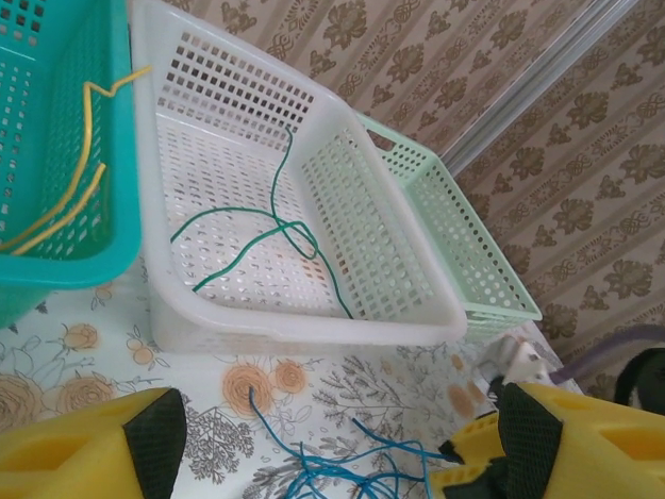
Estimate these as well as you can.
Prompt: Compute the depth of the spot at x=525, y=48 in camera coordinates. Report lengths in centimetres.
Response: 75.0 centimetres

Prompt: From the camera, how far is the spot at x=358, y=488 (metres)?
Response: 0.306 metres

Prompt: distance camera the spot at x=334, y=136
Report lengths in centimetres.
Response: 50.9 centimetres

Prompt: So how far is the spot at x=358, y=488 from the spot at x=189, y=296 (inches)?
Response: 8.3 inches

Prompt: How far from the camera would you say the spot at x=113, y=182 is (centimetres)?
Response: 21.2 centimetres

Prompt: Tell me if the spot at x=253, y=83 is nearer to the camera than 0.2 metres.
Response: no

